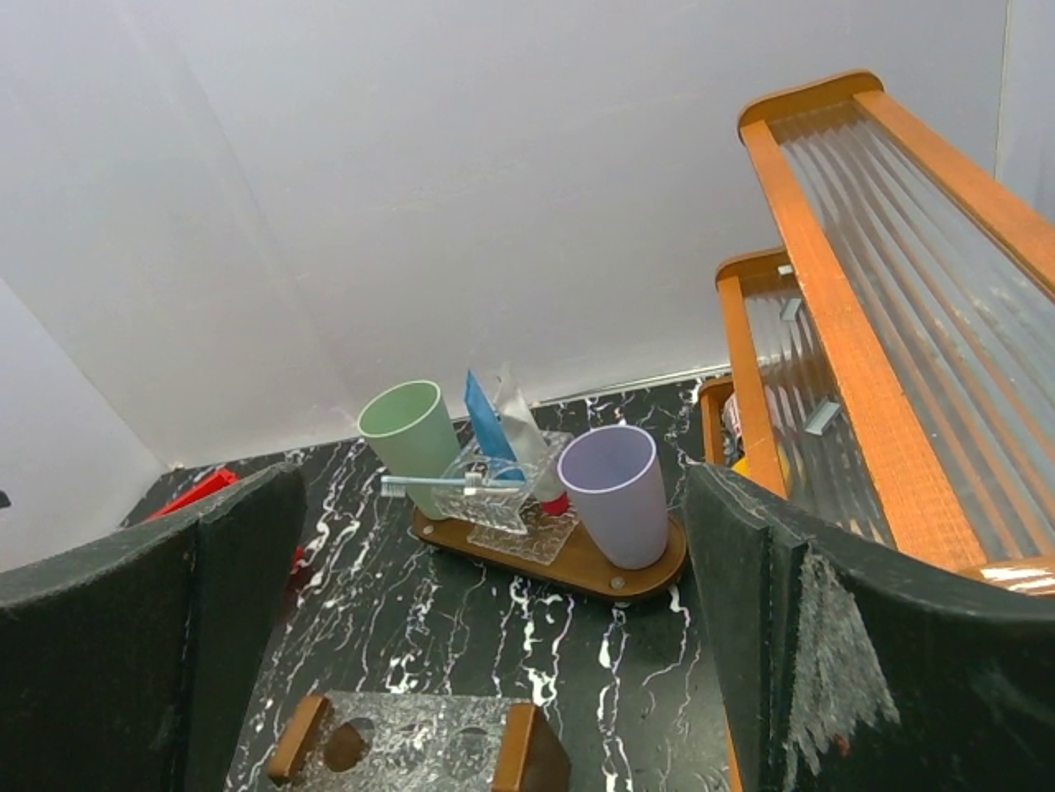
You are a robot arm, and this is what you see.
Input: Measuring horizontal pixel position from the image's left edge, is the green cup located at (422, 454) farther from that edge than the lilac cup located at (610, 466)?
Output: no
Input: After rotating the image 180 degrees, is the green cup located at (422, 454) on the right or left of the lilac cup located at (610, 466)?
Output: right
